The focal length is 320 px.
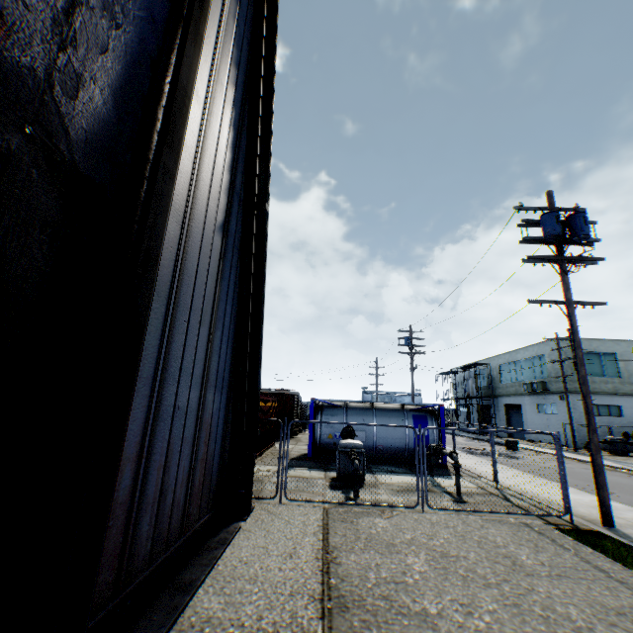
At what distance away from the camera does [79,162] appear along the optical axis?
2.14 m

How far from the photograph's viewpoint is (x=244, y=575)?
3.97 meters

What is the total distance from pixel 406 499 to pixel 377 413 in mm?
6968

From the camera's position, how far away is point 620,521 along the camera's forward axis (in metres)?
8.44

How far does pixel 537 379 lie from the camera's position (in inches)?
1291

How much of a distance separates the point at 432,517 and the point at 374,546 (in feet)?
7.04

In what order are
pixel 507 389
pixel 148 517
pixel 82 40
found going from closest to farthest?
pixel 82 40, pixel 148 517, pixel 507 389

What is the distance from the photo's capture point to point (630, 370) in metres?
29.3

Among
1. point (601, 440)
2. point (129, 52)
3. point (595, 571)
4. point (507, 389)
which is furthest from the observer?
point (507, 389)

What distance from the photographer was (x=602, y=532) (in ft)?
24.9

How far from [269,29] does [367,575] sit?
1020 cm

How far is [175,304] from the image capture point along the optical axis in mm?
3609

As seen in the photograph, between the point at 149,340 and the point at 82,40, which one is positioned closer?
the point at 82,40

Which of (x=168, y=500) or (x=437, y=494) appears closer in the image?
(x=168, y=500)

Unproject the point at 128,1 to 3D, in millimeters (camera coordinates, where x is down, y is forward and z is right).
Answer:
(-2556, 2568, -1529)

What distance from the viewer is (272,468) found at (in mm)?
13266

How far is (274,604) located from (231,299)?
4258 millimetres

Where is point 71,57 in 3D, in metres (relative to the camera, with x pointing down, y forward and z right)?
(-1.67, 2.04, -1.58)

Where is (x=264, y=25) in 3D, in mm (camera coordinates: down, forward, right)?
(-6345, 6895, -1131)

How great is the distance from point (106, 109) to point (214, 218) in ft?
7.62

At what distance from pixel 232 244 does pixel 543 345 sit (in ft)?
119

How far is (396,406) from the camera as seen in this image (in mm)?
16844
